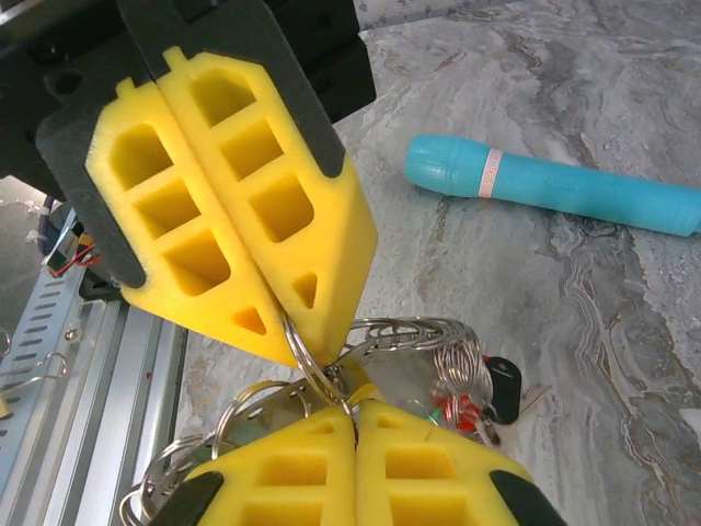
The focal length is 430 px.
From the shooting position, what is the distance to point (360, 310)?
29.2 cm

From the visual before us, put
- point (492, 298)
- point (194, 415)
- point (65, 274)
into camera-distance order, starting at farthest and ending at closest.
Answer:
point (65, 274)
point (492, 298)
point (194, 415)

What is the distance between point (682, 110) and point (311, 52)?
1.315 ft

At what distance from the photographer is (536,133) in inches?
14.98

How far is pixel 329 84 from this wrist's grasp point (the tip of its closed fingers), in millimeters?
97

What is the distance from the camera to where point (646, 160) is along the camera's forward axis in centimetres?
34.1

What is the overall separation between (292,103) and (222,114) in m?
0.016

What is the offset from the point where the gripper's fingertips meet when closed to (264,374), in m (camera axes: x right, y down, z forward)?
(-0.057, 0.035, 0.179)

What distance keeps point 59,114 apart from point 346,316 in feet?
0.230

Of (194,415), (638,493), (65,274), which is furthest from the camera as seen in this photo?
(65,274)

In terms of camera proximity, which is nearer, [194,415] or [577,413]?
[577,413]

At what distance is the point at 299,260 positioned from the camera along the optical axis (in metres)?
0.080

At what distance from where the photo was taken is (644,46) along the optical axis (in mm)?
441

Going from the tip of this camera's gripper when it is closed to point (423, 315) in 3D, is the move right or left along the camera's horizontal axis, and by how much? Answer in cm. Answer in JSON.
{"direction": "right", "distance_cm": 4.6}

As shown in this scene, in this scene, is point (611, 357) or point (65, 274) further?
point (65, 274)

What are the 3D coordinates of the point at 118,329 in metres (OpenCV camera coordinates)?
(-0.171, 0.048, 0.312)

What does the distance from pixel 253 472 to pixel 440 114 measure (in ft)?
1.331

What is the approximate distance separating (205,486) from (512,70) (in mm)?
490

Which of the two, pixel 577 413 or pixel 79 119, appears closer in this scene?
pixel 79 119

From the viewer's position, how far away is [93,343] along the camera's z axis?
12.05 inches

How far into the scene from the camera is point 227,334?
80 mm

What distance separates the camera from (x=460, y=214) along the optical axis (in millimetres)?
333

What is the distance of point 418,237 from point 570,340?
125mm

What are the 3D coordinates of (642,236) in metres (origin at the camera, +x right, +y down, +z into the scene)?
(0.204, -0.019, 0.297)

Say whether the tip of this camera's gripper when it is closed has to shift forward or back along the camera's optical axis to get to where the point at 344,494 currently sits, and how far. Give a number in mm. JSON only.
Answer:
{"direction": "back", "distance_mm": 35}

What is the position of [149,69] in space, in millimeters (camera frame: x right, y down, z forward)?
(-39, -38, 82)

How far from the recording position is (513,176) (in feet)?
1.007
